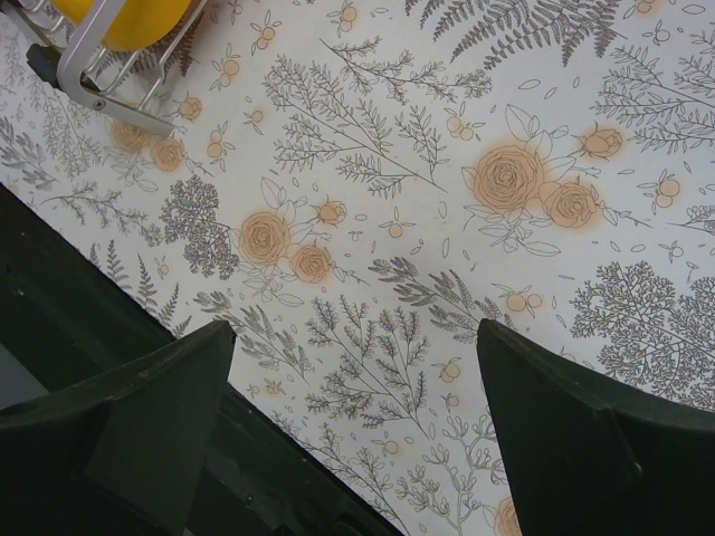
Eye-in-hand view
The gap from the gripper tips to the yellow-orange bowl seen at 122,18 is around 24.2 centimetres.
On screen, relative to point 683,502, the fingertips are higher.
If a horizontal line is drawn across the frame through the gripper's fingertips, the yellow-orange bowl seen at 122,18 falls above it.
